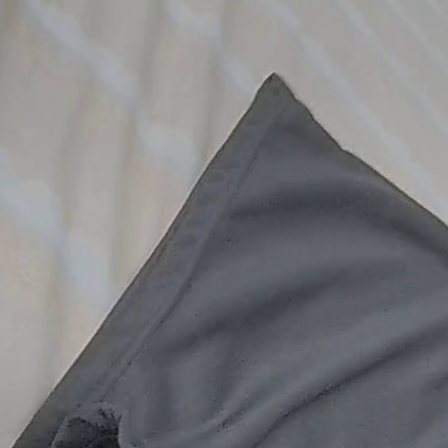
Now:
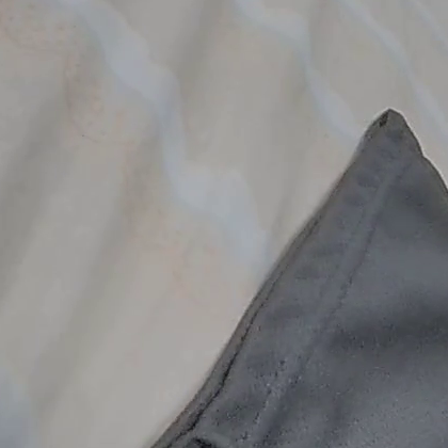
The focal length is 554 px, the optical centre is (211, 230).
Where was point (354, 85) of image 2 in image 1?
[254, 54]
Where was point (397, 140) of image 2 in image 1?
[277, 93]
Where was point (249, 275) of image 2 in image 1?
[186, 184]
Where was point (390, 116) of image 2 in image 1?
[273, 78]
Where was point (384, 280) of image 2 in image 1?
[268, 180]
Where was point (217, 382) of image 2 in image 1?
[172, 238]
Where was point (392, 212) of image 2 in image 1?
[273, 138]
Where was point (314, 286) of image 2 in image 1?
[223, 187]
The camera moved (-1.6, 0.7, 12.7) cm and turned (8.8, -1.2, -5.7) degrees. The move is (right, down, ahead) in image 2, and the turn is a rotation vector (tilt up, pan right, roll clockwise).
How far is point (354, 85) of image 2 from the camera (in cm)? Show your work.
In image 1: (254, 54)
Lens distortion: too large to triangulate
Estimated depth ~ 21.6 cm
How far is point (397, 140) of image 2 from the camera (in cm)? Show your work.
In image 1: (277, 93)
Lens distortion: too large to triangulate
Estimated depth ~ 20.6 cm
